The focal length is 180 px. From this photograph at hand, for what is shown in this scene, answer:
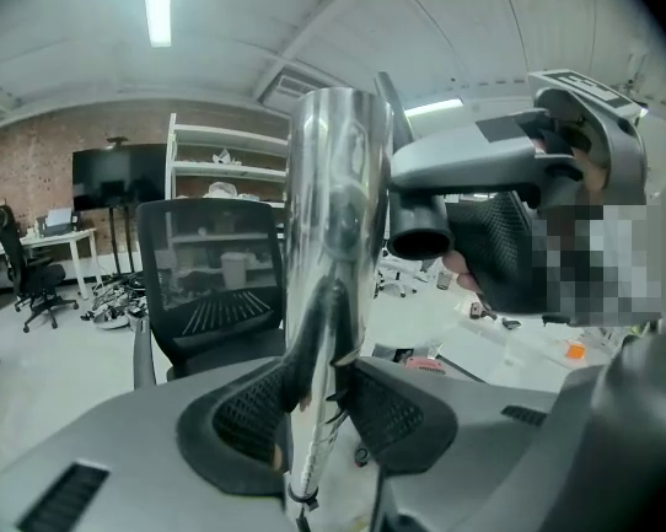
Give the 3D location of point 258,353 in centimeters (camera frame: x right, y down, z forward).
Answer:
(-26.7, 32.2, 61.1)

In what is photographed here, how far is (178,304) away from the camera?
1.482 ft

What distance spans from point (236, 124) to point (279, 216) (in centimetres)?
166.1

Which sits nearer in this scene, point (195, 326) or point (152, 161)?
point (195, 326)

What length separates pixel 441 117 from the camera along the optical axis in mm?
2727

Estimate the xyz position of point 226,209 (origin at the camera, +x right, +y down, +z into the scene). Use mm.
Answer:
(-384, -209, 600)

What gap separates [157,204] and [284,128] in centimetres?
319.1

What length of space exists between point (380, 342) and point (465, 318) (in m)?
0.696

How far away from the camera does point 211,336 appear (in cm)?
54.9

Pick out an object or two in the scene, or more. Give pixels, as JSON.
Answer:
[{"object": "vacuum wand", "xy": [334, 240]}]

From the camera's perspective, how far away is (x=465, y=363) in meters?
1.191

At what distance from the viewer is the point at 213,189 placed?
1928mm

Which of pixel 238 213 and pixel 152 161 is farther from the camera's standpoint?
pixel 152 161

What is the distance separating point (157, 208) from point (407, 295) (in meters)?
2.788

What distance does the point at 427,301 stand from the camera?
2.490 meters

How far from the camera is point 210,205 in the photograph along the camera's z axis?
558 mm

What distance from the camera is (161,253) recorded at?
429 mm

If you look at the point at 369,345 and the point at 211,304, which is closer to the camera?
the point at 211,304
